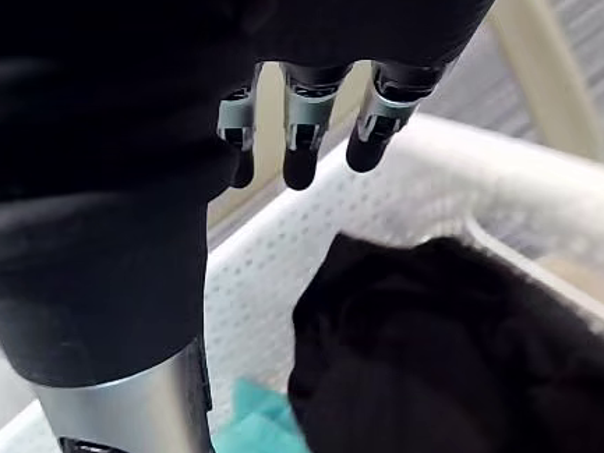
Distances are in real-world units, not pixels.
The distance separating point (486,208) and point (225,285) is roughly 0.150 m.
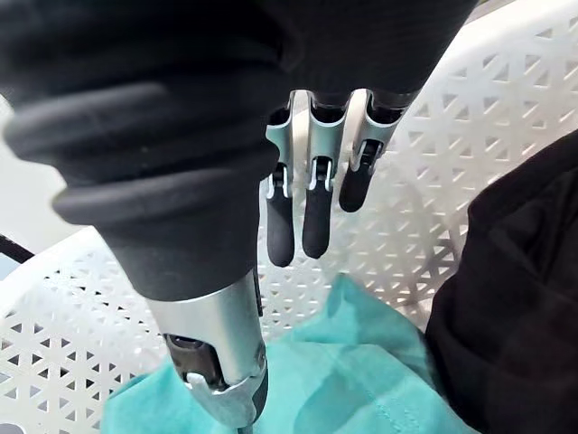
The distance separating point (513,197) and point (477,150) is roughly 0.029 m.
